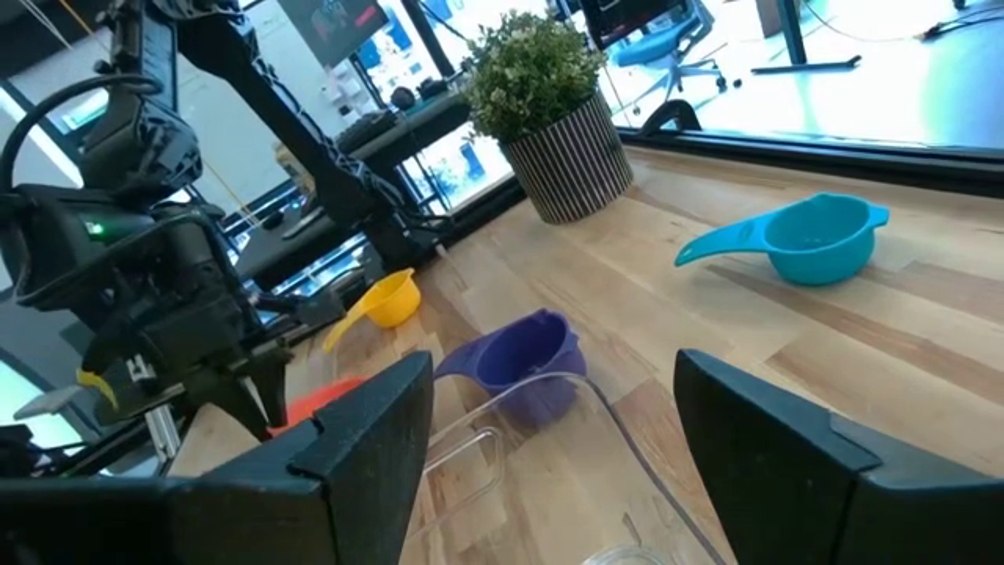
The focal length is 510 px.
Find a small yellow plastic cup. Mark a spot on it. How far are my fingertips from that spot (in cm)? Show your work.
Where the fingertips would meet: at (561, 371), depth ≈ 10.9 cm
Small yellow plastic cup: at (388, 303), depth ≈ 59.6 cm
Ahead = object depth − fingertip depth = 59.6 − 10.9 = 48.7 cm
Right of the fingertips ≈ -15.5 cm
Down from the fingertips ≈ 0.4 cm
Straight-line distance = √(ahead² + right² + down²) = √(48.7² + (-15.5)² + 0.4²) = 51.1 cm
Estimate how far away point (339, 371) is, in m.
0.598
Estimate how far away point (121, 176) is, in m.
0.377
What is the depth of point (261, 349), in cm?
38.7
